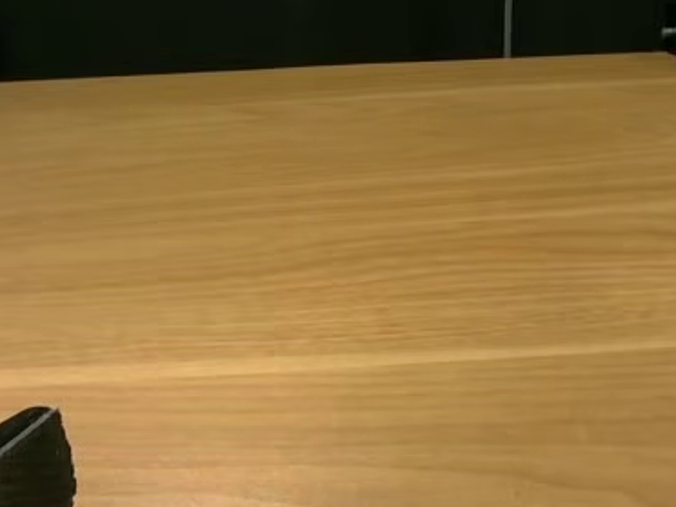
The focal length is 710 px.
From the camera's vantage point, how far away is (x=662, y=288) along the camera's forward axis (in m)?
0.34

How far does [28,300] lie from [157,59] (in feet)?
1.28

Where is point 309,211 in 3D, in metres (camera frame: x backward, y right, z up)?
(-0.419, -0.016, 0.025)

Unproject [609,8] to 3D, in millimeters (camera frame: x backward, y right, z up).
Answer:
(-650, 262, 237)

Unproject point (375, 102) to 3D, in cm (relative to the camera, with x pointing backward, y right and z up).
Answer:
(-53.7, 2.9, 11.6)

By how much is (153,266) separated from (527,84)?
0.33 meters

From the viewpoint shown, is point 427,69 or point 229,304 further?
point 427,69

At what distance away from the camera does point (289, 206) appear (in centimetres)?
42.5

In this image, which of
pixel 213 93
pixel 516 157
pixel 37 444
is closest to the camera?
pixel 37 444

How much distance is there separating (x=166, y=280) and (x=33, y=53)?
0.43m

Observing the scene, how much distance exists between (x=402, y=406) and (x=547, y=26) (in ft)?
1.64

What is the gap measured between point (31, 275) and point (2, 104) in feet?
0.85

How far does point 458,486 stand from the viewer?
0.26m

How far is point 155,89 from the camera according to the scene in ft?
1.93

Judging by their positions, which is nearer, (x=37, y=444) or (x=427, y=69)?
(x=37, y=444)

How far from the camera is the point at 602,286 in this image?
1.124ft

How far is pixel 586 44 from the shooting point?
67.1 cm

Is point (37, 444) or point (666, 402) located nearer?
point (37, 444)

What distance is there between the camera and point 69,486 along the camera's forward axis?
0.287 ft

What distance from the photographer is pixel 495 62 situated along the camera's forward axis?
584mm

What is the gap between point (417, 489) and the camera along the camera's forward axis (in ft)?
0.86

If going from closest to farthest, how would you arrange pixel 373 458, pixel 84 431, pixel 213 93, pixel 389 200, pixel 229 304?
1. pixel 373 458
2. pixel 84 431
3. pixel 229 304
4. pixel 389 200
5. pixel 213 93

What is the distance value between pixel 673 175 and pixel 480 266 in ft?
0.50
